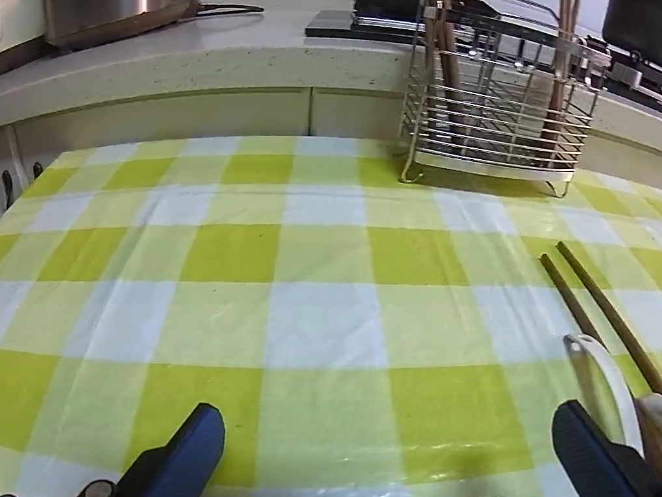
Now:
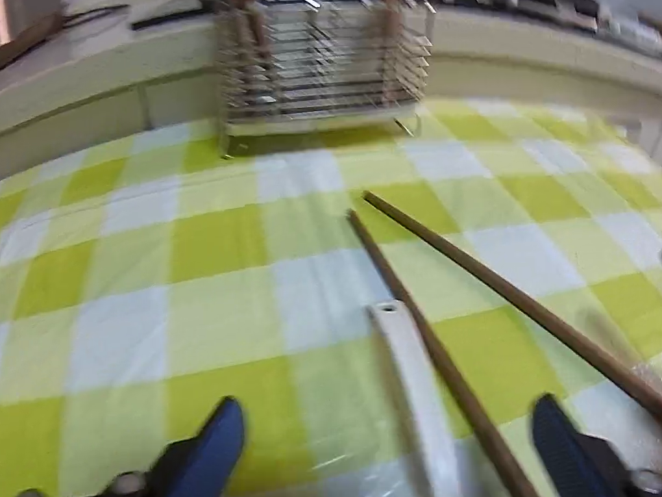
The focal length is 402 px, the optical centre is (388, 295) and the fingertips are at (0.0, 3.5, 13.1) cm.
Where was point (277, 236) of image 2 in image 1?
[471, 262]
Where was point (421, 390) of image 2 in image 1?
[626, 412]
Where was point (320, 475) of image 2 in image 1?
[535, 465]
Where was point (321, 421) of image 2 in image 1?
[533, 422]
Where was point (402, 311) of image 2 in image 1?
[597, 344]
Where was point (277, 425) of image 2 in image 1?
[497, 421]
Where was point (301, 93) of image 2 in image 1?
[477, 138]
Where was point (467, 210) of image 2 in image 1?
[613, 272]
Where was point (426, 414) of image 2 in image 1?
[630, 433]
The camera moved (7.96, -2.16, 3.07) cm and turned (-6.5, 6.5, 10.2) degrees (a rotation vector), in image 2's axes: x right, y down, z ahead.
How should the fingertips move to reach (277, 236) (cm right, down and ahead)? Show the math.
Match in image 1: (471, 262)
Lens distortion: small
Without the rotation = (471, 262) rotated by (6.5, -6.5, -10.2) degrees = (414, 206)
Parallax in x = 414 − 277 = 137 px
Pixels from centre = 414 − 388 = 26 px
Depth = (focal length × move right − pixels from centre × move ahead) / parallax = (402 × 7.96 − 26 × 3.07) / 137 = (3199.92 − 79.82) / 137 = 3120.1 / 137 = 22.8 cm
Right of the camera ≈ -6.5 cm
Down from the camera ≈ -3.5 cm
Offset = (right, down, depth) − fingertips = (-6.5, -3.5, 22.8) − (0.0, 3.5, 13.1) = (-6.5, -7.0, 9.7) cm
Between the fingers? no
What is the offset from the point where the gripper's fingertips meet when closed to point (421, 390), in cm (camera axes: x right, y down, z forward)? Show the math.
Match in image 1: (626, 412)
Lens distortion: too large to triangulate
Depth by eye ≈ 14.0 cm
Right of the camera = (x − centre x) × depth / focal length = (421 − 388) × 14.0 / 402 = 1.1 cm
Down from the camera = (y − centre y) × depth / focal length = (390 − 295) × 14.0 / 402 = 3.3 cm
Offset = (right, down, depth) − fingertips = (1.1, 3.3, 14.0) − (0.0, 3.5, 13.1) = (1.1, -0.2, 0.9) cm
Between the fingers? maybe
